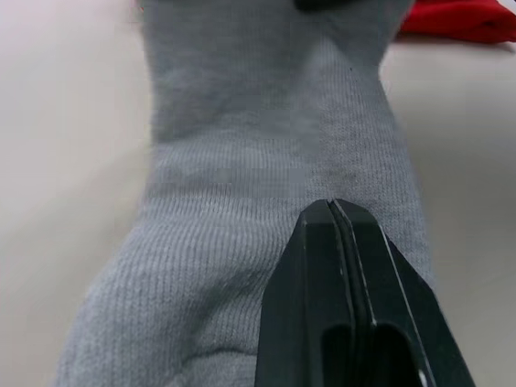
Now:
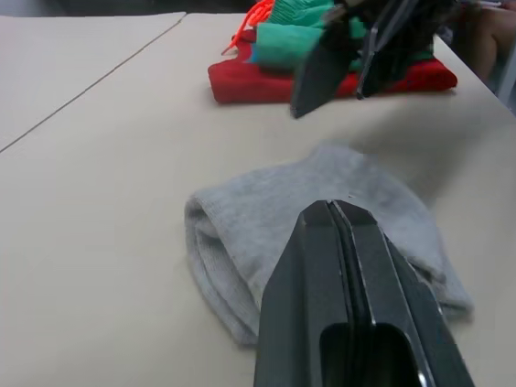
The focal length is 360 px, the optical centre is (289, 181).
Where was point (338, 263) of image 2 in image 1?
on the gripper
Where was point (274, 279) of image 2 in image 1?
on the gripper
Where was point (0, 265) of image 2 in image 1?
out of view
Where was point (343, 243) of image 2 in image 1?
on the gripper
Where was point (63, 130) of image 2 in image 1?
out of view
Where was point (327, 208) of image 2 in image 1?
on the gripper
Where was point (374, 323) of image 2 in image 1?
on the gripper
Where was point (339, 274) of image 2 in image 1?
on the gripper
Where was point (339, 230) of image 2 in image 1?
on the gripper
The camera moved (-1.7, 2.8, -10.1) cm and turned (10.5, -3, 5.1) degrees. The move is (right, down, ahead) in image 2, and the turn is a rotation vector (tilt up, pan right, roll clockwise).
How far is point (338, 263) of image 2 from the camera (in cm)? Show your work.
Same point in image 1: it moves with the camera, so can't triangulate
Depth by eye ≈ 6.7 cm
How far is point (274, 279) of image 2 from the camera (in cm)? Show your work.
Same point in image 1: it moves with the camera, so can't triangulate
Depth by eye ≈ 7.3 cm
